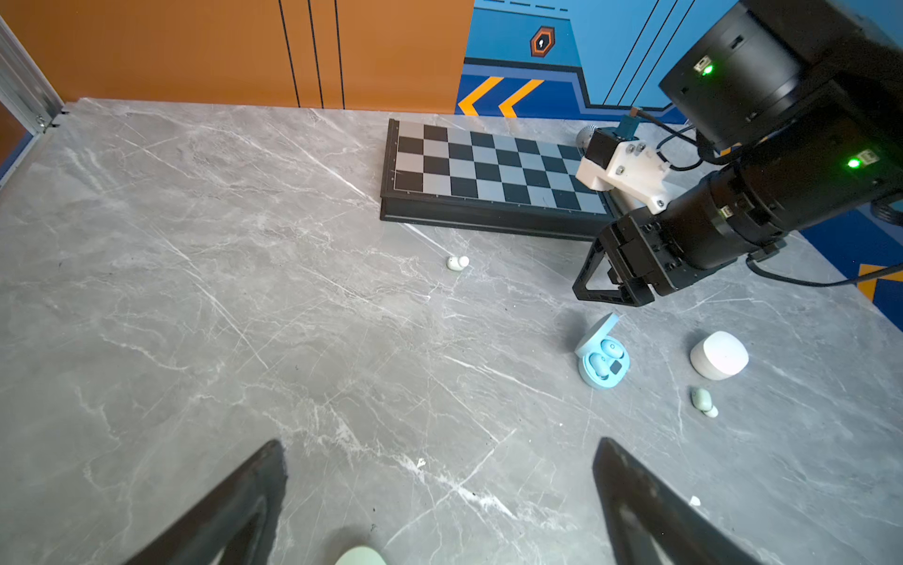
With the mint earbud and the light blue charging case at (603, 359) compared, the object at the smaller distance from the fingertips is the light blue charging case.
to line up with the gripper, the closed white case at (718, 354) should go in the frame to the left.
